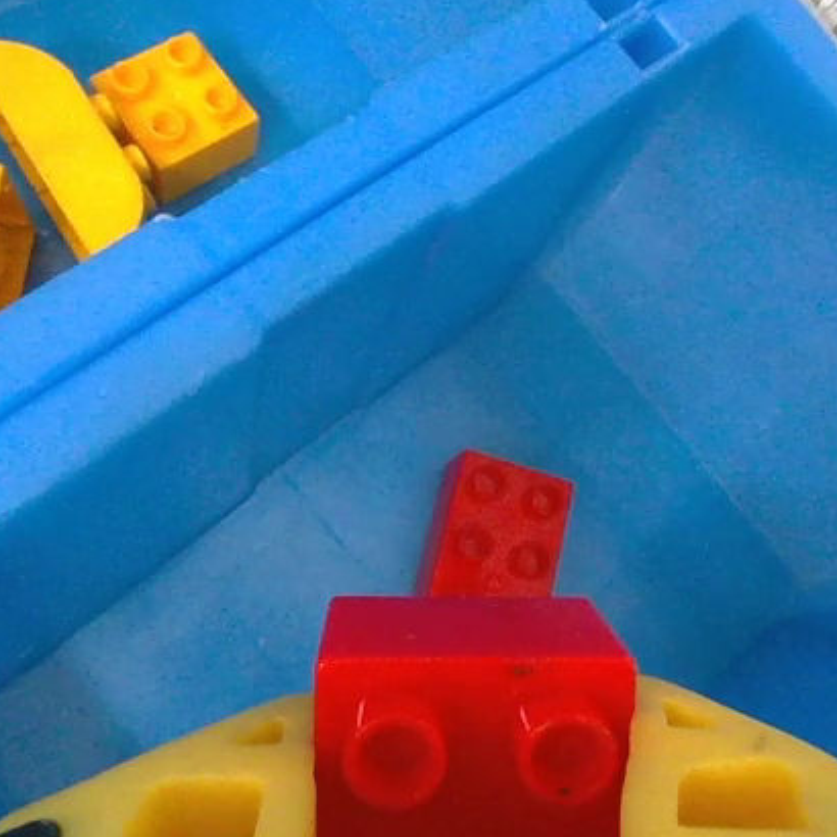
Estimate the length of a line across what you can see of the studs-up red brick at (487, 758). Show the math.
Physical size ≈ 2.8 cm
Endpoints: (315, 758), (625, 758)
Size in pixels = 625 − 315 = 310 px
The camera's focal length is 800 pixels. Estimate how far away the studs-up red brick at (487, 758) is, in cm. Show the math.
Distance from the camera = focal length × physical size / size in pixels = 800 × 2.8 / 310 = 7.2 cm
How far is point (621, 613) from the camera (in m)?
0.228
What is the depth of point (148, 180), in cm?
21.2
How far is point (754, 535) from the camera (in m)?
0.243
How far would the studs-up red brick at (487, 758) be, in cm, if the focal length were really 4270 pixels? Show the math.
Distance from the camera = focal length × physical size / size in pixels = 4270 × 2.8 / 310 = 38.6 cm
